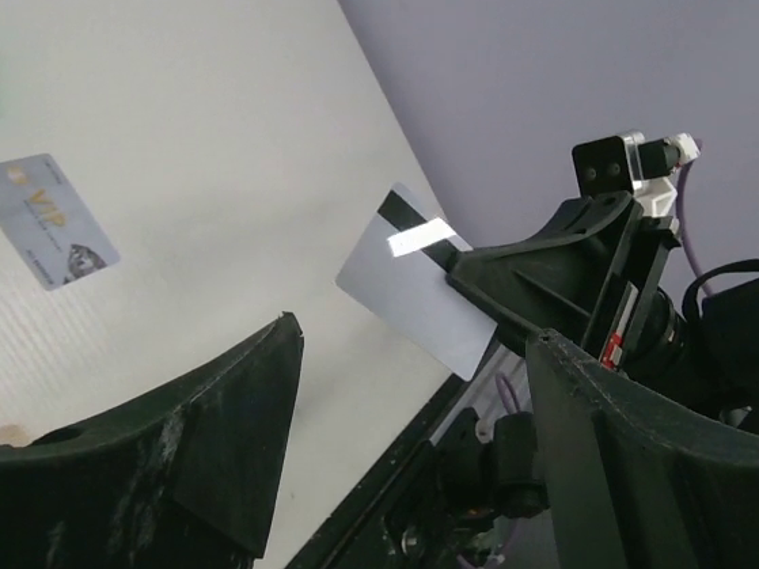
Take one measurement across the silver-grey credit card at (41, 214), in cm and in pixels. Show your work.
Actual size ≈ 8.5 cm
Edges: (5, 161), (83, 276)
Size in the image = √((83 - 5)² + (276 - 161)²) = 139 px
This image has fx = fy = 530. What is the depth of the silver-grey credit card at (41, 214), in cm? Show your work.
Depth = focal length × actual size / size in the image = 530 × 8.5 / 139 = 32.4 cm
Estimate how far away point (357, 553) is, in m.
0.453
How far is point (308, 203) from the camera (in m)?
0.550
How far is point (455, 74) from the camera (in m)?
0.732
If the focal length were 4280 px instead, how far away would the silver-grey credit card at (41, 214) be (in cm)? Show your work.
Depth = focal length × actual size / size in the image = 4280 × 8.5 / 139 = 261.7 cm
